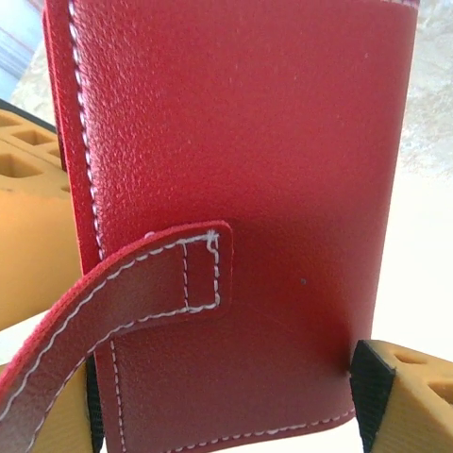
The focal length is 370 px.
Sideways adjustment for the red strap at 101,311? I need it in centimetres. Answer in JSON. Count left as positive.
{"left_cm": 2.3}
